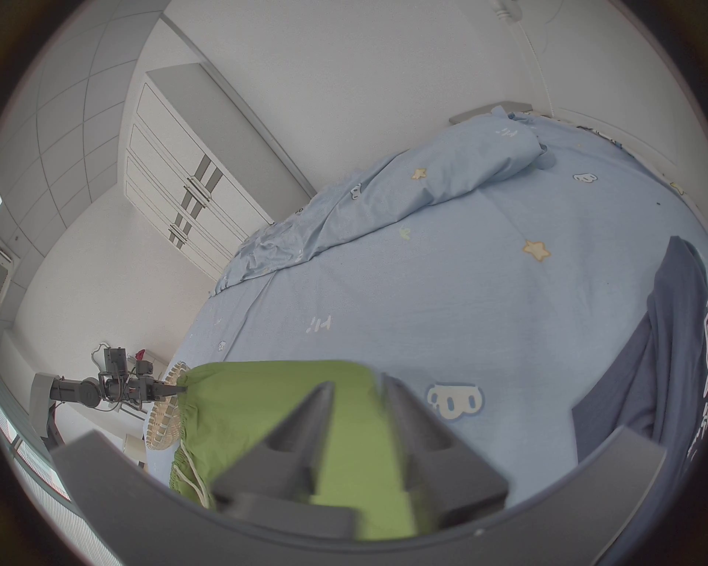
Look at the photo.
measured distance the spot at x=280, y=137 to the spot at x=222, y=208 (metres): 0.694
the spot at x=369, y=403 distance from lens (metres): 0.160
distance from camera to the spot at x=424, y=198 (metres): 0.352
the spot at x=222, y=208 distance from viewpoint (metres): 1.165
